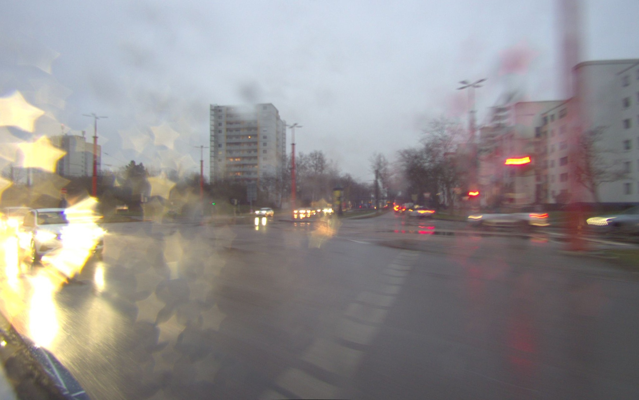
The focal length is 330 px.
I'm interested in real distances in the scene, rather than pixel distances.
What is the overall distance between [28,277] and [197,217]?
203ft

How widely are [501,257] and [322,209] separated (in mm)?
63462

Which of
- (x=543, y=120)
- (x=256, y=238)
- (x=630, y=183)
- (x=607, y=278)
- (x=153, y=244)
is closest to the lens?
(x=607, y=278)

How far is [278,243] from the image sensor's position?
13057 millimetres

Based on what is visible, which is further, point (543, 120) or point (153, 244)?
point (543, 120)

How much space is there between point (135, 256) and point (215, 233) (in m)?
8.60

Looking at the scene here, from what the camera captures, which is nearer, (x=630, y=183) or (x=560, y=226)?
(x=560, y=226)

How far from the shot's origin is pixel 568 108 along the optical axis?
924 centimetres

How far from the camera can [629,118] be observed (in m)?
43.7

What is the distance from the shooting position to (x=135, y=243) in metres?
13.9

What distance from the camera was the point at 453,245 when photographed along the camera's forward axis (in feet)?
37.8

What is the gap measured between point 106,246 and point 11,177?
5609 centimetres

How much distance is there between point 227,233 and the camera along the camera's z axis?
1849cm

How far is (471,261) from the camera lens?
328 inches

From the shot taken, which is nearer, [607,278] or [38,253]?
[607,278]

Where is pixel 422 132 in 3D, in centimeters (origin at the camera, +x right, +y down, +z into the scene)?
(1745, -1042, 5362)

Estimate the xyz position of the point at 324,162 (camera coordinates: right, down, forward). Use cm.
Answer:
(220, -786, 7323)

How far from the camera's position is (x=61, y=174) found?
34.0 metres

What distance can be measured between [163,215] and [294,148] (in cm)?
4762

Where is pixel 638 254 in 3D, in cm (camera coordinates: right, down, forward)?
(774, 130, 794)

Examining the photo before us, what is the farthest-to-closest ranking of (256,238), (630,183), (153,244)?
(630,183) > (256,238) > (153,244)

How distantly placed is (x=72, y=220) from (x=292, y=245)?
737cm

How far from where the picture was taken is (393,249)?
11.0 metres
